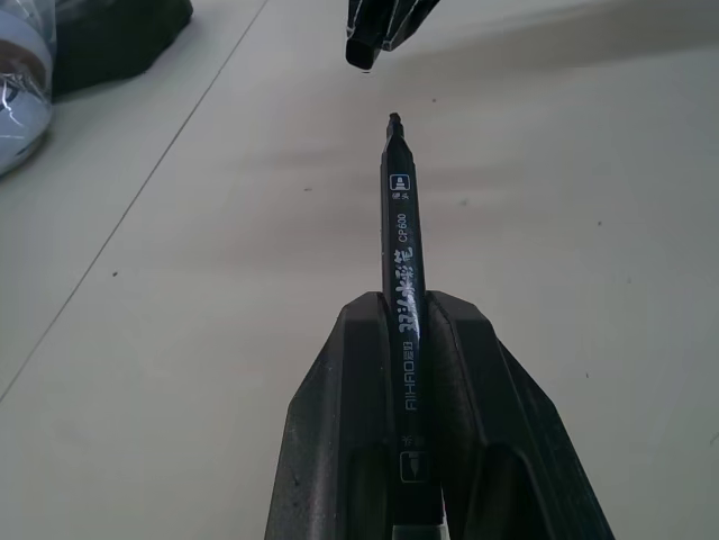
### Is it the spot at <61, 57> or the spot at <300, 432> that's farther from the camera?
A) the spot at <300, 432> B) the spot at <61, 57>
B

### From this vantage point, how far off is the spot at <403, 239>?
A) 0.135 m B) 0.095 m
B

### Pick the farther one: the spot at <227, 60> or the spot at <442, 461>.
A) the spot at <442, 461> B) the spot at <227, 60>
B

